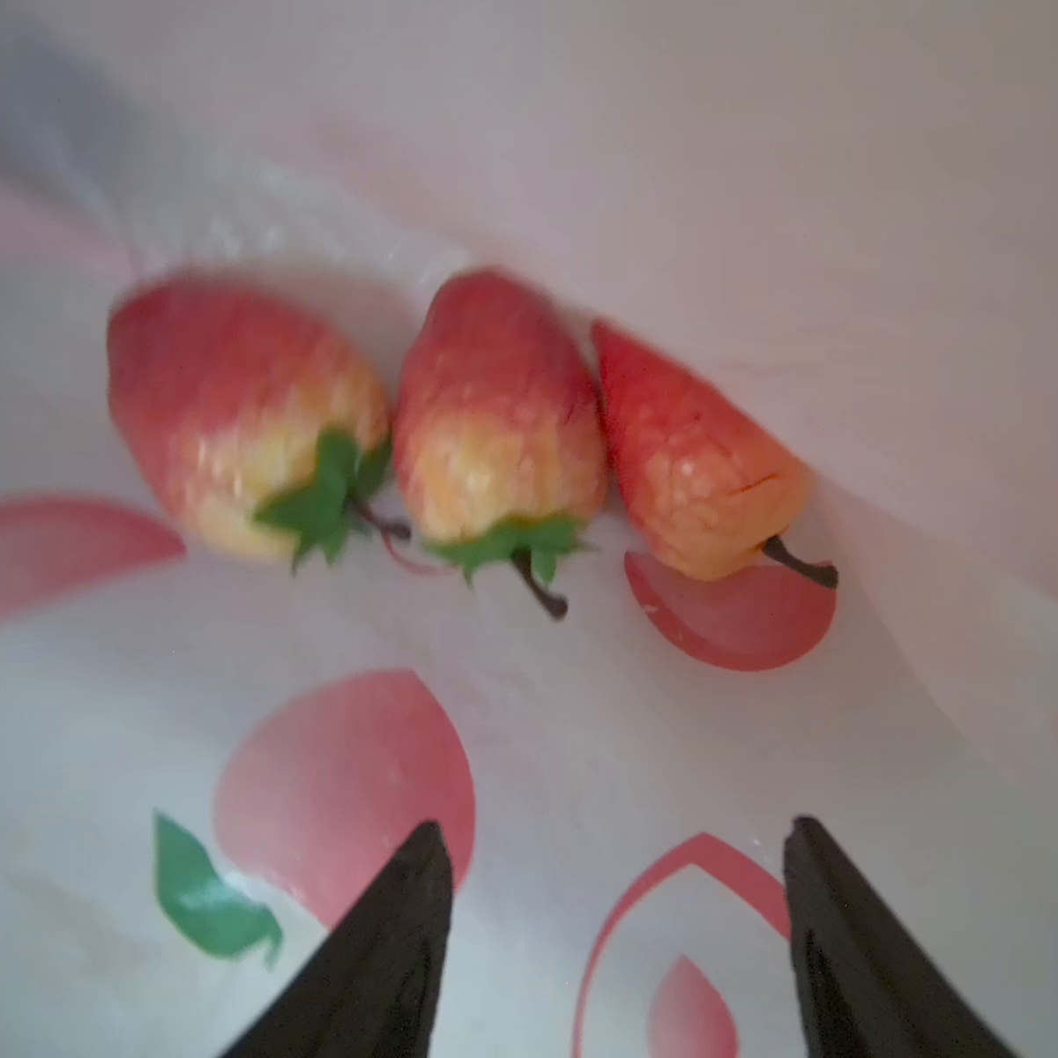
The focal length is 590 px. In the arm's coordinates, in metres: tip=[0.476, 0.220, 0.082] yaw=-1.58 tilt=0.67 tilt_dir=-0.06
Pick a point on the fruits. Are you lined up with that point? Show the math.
Fruits: pixel (485, 430)
Spot straight below the gripper: (600, 768)
Gap right in the image ≈ -0.032 m
Gap up in the image ≈ 0.083 m
Image right, in the arm's axes = (cos(yaw), sin(yaw)) = (cos(-1.58), sin(-1.58)) = (-0.009, -1.000)
Image up, in the arm's axes = (-sin(yaw), cos(yaw)) = (1.000, -0.009)
Move = gap right × image right + gap up × image up = -0.032 × (-0.009, -1.000) + 0.083 × (1.000, -0.009) = (0.083, 0.031) m
New position = tip + move = (0.476, 0.220) + (0.083, 0.031) = (0.559, 0.251) m
Distance to move = √(0.083² + 0.031²) = 0.089 m
Lined up (within 0.02 m)? 0.089 ≥ 0.02, so no
